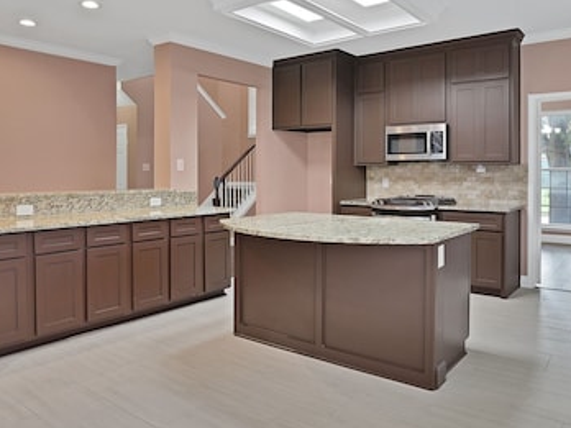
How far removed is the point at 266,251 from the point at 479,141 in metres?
2.85

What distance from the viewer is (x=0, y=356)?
133 inches

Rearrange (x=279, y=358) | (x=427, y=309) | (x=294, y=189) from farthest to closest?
(x=294, y=189) → (x=279, y=358) → (x=427, y=309)

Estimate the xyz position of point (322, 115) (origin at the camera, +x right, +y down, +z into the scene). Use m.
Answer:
(0.46, -1.21, 5.72)

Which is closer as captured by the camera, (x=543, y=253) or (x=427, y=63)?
(x=427, y=63)

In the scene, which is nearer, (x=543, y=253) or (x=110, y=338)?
(x=110, y=338)

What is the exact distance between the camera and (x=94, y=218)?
3809 mm

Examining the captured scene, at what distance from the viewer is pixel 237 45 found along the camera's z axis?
5243 millimetres

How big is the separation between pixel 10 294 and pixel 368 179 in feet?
13.8

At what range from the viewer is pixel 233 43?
5.17 meters

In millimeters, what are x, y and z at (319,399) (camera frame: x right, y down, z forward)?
(192, 1002, 2663)

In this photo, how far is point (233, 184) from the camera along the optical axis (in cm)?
778

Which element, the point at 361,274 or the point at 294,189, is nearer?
the point at 361,274

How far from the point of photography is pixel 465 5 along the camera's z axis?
390 centimetres

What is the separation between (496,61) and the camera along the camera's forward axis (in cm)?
472

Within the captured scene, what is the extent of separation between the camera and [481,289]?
4.71 metres

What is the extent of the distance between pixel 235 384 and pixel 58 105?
4531 mm

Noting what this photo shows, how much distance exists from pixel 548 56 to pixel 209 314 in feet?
13.8

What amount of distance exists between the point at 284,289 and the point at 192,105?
104 inches

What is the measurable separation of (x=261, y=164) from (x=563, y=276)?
3.94 meters

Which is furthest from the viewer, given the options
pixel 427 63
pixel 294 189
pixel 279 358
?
pixel 294 189

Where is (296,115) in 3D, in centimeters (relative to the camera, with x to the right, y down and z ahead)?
(15, -126, 598)

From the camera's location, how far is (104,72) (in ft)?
20.5
